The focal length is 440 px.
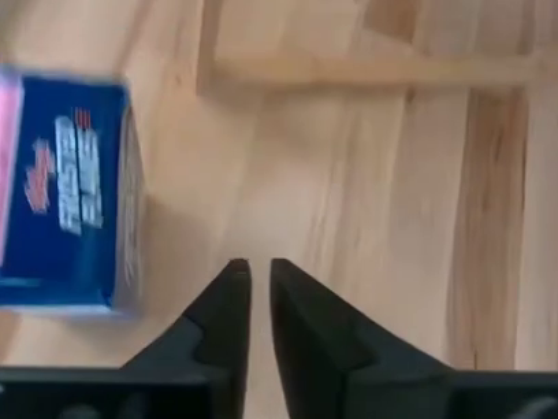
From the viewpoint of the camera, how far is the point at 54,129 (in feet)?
0.385

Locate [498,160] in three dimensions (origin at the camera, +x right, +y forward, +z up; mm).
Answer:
(139, 301, 31)

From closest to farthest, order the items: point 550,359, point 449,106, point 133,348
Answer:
point 133,348 → point 550,359 → point 449,106

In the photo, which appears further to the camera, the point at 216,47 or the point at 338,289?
the point at 216,47

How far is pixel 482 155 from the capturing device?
0.299 m

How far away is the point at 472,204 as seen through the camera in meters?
0.287

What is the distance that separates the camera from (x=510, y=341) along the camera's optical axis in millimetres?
268

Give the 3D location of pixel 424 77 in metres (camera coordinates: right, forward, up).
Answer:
(0.095, 0.303, 0.087)

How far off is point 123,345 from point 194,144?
117mm

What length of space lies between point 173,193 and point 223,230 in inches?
1.38

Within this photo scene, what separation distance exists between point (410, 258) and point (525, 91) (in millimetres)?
153

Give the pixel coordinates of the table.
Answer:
[260,295]

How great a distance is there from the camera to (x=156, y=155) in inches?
9.74

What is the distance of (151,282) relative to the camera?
8.96 inches

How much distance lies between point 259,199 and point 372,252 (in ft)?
0.236

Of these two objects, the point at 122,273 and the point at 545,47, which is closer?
the point at 122,273

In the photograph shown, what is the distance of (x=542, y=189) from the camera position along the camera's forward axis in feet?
0.992

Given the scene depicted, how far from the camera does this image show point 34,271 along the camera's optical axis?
107 millimetres
